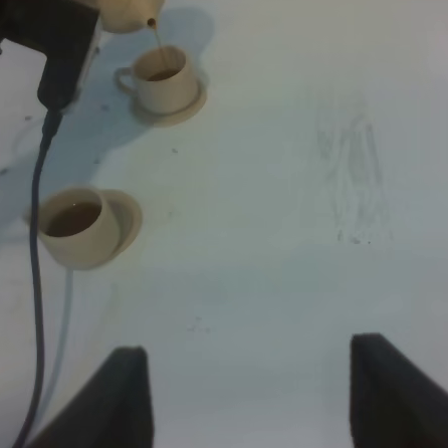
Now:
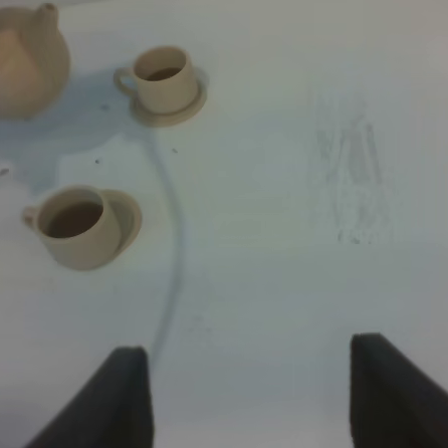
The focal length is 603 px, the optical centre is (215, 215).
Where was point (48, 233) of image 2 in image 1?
[48, 232]
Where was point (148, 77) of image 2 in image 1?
[148, 78]
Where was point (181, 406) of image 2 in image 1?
[179, 405]
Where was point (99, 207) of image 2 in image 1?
[98, 207]
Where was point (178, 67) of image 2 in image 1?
[178, 68]
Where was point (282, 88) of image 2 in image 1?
[282, 89]
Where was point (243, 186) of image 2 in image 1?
[243, 186]
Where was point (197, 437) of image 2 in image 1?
[195, 436]
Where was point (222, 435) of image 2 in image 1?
[220, 434]
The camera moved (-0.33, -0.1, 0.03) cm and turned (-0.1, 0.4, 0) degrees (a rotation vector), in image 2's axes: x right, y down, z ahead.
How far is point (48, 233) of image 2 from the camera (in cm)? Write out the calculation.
Match in image 1: (48, 232)
Lens distortion: small
With the camera's turn undone = (48, 232) rotated by (0.1, -0.4, 0) degrees = (43, 231)
Disparity in x = 43 - 48 = -5 px, too small to triangulate
Estimated depth ≈ 42.0 cm
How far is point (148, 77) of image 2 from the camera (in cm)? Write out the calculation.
Match in image 1: (148, 78)
Lens distortion: small
With the camera's turn undone = (148, 78) rotated by (0.1, -0.4, 0) degrees = (144, 77)
Disparity in x = 144 - 148 = -4 px, too small to triangulate
Estimated depth ≈ 53.5 cm
